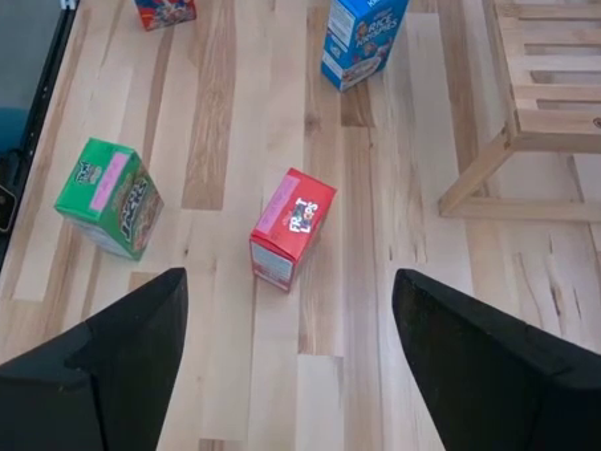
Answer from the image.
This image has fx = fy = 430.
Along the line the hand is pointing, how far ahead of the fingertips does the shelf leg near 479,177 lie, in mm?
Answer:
around 284 mm
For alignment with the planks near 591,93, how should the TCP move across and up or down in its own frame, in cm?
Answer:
24.6 cm right, 3.0 cm up
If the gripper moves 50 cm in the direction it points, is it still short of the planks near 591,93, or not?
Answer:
no
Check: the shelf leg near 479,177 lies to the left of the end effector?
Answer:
no
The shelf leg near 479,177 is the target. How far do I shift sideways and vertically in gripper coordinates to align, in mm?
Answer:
198 mm right, 49 mm down
